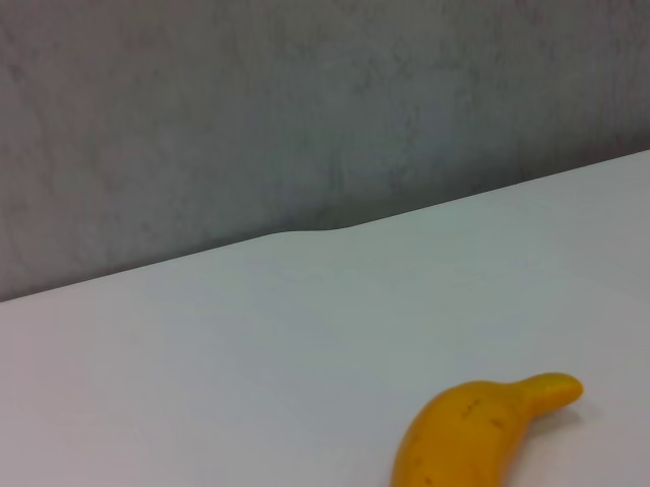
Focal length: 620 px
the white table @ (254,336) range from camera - 35.2 centimetres.
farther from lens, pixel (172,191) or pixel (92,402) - Pixel (172,191).
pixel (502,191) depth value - 47.0 centimetres.
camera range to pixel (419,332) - 33.9 centimetres.
